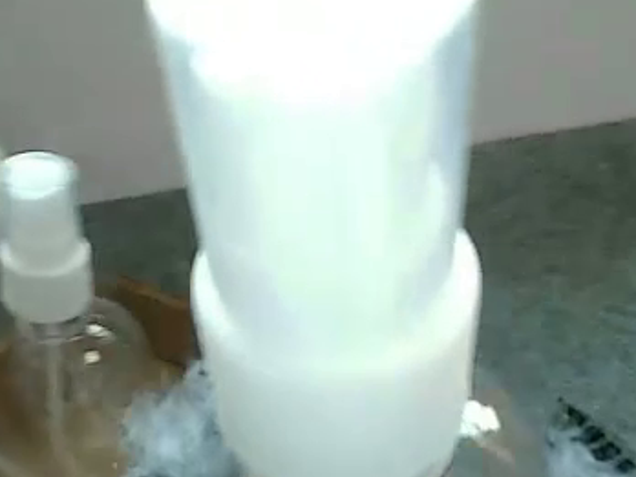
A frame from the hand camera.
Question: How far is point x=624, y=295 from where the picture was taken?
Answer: About 34.5 cm

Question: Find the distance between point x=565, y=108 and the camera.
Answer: About 42.9 cm

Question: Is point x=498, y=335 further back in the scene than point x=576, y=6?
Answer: No

